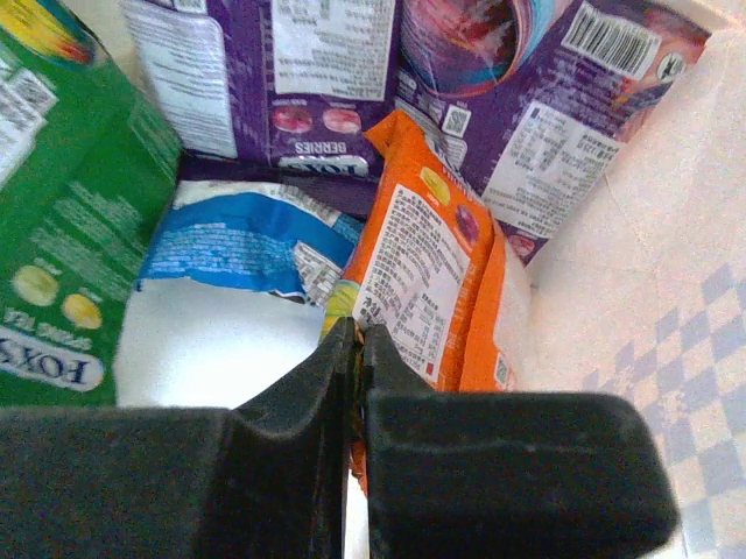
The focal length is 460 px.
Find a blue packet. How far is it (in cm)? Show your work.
Pixel: (229, 233)
Edge pixels: (246, 289), (257, 182)
Apparent size = √((257 − 246)² + (289 − 182)²) = 108 px
True size ≈ 4.9 cm
Depth = focal length × true size / apparent size = 460 × 4.9 / 108 = 20.9 cm
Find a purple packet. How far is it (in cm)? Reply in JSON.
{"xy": [532, 90], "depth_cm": 20.7}
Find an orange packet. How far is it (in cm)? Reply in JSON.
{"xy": [415, 268], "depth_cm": 17.5}
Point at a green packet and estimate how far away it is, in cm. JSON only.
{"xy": [89, 154], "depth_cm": 16.9}
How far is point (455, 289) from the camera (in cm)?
19.4
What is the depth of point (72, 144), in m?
0.163
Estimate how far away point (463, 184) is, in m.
0.217
